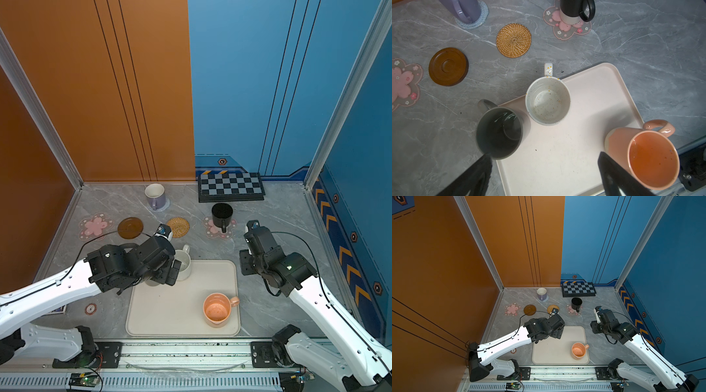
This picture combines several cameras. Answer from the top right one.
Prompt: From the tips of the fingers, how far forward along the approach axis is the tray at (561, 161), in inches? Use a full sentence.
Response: Projected onto the approach axis, the distance from the fingertips to the tray at (561, 161) comes to 4.7 in.

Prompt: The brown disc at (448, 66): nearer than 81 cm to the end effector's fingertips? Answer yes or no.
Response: yes

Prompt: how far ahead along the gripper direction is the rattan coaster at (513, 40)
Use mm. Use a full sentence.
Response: In the gripper's forward direction, the gap from the tips to the rattan coaster at (513, 40) measures 309 mm.

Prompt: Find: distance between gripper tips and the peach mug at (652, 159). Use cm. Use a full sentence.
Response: The peach mug at (652, 159) lies roughly 26.8 cm from the fingertips.

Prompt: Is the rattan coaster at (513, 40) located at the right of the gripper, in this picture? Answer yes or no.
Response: no

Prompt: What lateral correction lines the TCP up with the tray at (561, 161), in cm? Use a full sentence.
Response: For the fingers to line up with the tray at (561, 161), the hand should shift 4.5 cm right.

